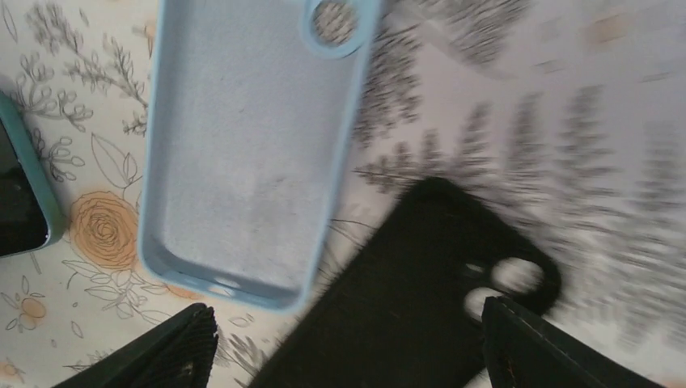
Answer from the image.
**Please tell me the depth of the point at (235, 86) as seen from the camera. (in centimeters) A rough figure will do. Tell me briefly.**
The point at (235, 86) sits 14 centimeters from the camera.

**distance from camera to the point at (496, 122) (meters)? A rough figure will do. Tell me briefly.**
The estimated depth of the point at (496, 122) from the camera is 0.13 meters.

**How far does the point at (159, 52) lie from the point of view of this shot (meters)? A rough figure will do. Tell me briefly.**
The depth of the point at (159, 52) is 0.13 meters.

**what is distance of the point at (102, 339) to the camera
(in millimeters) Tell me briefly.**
The point at (102, 339) is at a depth of 177 millimeters.

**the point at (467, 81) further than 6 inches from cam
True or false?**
false

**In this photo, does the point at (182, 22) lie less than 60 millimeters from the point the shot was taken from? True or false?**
false

